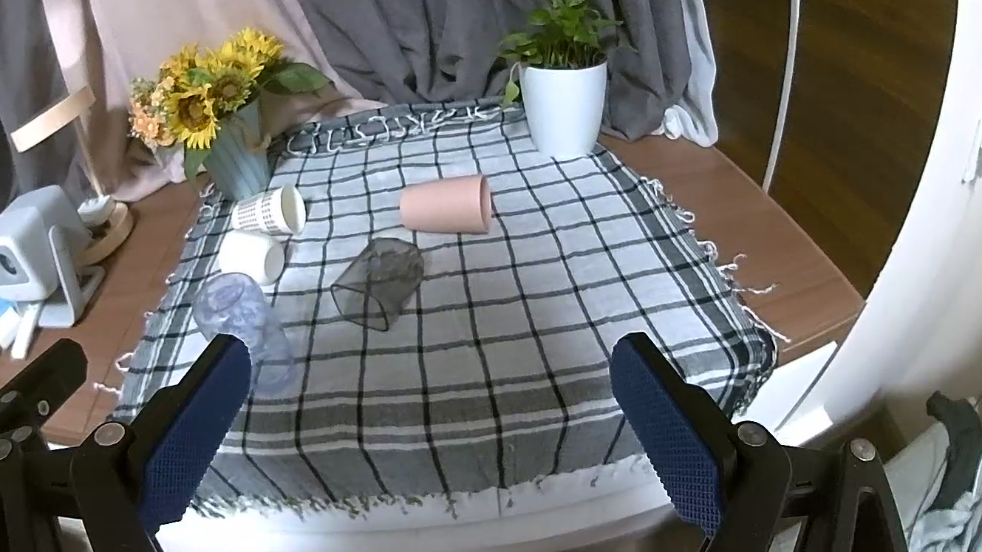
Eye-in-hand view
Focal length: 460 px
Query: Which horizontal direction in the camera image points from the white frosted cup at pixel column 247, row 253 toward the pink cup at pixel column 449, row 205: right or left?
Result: Right.
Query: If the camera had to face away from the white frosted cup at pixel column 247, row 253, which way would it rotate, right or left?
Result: Right.
